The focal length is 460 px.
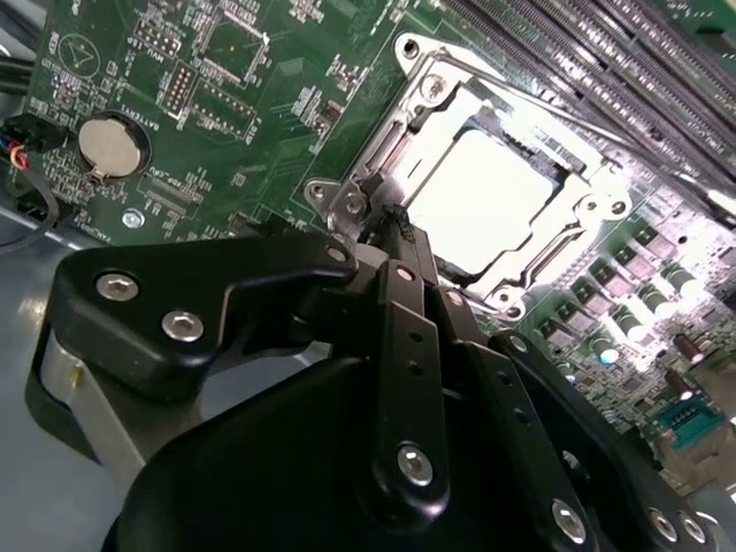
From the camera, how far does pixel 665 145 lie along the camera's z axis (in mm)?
153

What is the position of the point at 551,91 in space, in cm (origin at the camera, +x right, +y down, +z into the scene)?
(5.9, -5.8, 14.5)

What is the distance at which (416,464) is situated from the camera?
6.5 cm

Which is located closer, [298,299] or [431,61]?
[298,299]

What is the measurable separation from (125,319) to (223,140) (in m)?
0.102

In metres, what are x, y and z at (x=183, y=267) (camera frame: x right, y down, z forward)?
(-0.035, -0.001, 0.086)

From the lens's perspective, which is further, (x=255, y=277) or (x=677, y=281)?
(x=677, y=281)

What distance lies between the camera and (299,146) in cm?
15.7

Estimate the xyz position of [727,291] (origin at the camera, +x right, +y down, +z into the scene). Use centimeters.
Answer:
(14.9, 0.8, 18.6)

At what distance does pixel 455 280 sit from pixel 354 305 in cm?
7.6

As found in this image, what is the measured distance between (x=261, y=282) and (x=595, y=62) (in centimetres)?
12.3

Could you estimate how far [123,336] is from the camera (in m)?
0.068

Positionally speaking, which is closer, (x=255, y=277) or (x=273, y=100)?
(x=255, y=277)

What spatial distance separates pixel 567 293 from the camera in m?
0.187

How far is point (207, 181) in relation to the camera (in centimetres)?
16.3

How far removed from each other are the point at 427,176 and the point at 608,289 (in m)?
0.087

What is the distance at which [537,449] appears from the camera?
0.079 m

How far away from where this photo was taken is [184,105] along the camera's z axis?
15.0 cm

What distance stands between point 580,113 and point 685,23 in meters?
0.034

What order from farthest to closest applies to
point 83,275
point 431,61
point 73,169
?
point 73,169
point 431,61
point 83,275

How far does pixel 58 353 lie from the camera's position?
0.243 ft

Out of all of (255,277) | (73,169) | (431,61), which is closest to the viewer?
(255,277)

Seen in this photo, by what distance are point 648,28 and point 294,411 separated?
148 millimetres
